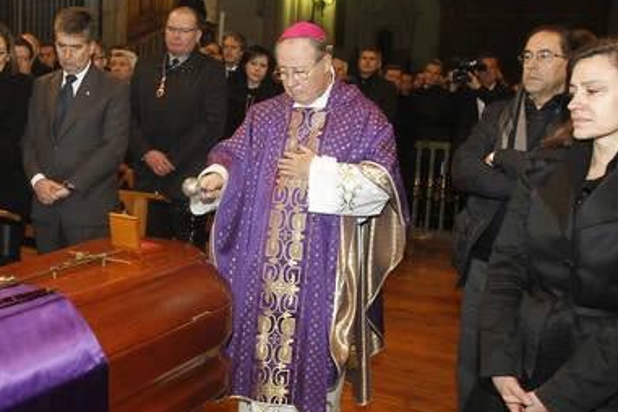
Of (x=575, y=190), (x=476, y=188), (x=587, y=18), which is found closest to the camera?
(x=575, y=190)

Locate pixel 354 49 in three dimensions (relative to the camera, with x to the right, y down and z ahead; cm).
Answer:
(97, -350, 1866)

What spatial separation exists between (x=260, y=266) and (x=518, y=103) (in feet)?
3.96

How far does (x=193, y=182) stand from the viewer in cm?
319

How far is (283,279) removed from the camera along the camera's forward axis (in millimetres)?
3312

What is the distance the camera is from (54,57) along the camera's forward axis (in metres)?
7.87

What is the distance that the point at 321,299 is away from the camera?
3.31 meters

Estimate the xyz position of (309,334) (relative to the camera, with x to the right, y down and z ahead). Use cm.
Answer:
(-1, 51, 329)

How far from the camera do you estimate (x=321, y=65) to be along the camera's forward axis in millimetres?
3272

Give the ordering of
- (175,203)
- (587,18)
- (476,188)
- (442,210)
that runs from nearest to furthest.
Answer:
(476,188), (175,203), (442,210), (587,18)

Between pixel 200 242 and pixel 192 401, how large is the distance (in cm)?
329

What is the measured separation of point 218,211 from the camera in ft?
11.1

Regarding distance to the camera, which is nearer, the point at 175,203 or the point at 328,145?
the point at 328,145

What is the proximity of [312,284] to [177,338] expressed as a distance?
1.01 meters

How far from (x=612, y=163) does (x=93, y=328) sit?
1.33m

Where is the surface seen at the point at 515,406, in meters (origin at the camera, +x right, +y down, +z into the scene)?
(0.48, 0.47, 2.03)

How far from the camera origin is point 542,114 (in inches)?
130

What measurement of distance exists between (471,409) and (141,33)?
8.38 m

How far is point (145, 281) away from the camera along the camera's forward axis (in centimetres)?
237

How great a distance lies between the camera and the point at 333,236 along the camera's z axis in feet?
10.9

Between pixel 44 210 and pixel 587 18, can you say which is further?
pixel 587 18

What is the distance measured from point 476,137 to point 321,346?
105 cm

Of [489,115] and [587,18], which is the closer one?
[489,115]
